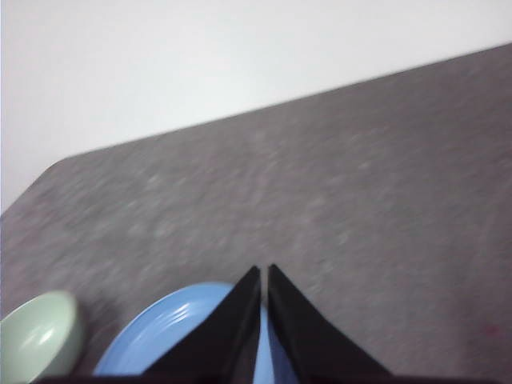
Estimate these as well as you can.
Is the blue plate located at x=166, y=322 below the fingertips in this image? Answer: yes
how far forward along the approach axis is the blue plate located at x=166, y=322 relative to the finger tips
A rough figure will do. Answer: about 22 centimeters
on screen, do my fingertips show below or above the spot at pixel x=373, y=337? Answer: above
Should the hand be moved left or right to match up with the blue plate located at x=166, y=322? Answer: left
